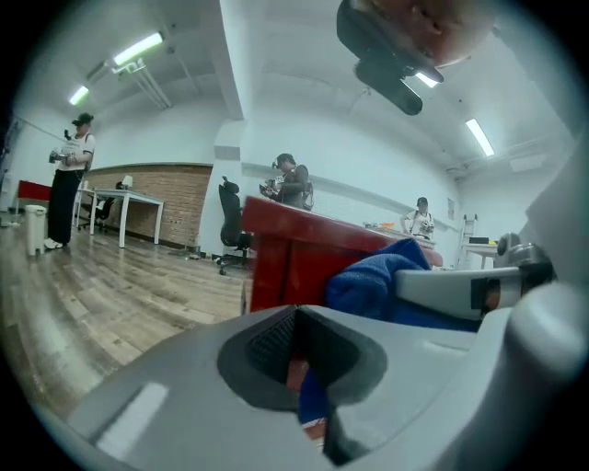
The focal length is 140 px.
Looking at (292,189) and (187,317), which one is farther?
(292,189)

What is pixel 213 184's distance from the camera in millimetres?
1702

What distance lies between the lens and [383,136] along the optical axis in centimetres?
208.1

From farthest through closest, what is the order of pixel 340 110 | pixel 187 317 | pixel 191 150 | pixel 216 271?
pixel 340 110, pixel 191 150, pixel 216 271, pixel 187 317

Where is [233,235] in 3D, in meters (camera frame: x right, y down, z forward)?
(-0.647, -0.014, 1.359)

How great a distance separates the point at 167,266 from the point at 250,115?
2.376m

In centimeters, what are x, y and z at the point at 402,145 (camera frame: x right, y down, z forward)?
(221.0, -190.7, 215.5)

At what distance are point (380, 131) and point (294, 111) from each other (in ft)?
5.513

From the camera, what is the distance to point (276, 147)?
1829mm

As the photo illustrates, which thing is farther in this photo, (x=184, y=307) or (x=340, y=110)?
(x=340, y=110)

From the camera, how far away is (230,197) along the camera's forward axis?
1.568 m

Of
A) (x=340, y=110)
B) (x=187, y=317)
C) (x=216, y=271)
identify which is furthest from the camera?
(x=340, y=110)

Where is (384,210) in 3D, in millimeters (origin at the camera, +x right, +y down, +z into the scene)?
(1586, -490, 2240)

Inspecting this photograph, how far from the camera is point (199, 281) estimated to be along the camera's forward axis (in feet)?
3.266

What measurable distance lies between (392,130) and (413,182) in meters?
1.184

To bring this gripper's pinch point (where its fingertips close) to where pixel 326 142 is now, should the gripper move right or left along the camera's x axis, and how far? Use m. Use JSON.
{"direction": "right", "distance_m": 0.470}

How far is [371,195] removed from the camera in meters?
2.137

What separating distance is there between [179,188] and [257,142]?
1.448 meters

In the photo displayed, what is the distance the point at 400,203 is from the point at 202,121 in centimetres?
376.6

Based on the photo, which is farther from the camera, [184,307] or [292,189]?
[292,189]

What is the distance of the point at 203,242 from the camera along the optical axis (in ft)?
5.510

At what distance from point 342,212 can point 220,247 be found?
187.7 cm

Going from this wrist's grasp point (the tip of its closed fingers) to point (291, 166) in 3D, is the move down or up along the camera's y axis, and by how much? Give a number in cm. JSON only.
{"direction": "up", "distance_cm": 87.4}

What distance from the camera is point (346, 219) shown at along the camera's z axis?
214.5cm

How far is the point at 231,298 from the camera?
0.871 m

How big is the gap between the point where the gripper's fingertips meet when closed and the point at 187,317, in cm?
78.5

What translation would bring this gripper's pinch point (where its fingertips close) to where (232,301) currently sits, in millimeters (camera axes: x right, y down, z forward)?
(-438, 379, 732)
